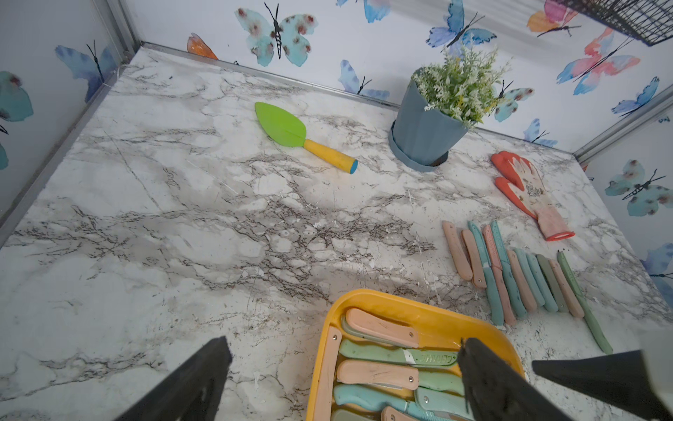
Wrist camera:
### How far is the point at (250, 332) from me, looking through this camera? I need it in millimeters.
272

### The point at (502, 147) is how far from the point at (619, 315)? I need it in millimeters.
390

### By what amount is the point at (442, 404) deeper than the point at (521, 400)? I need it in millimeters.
197

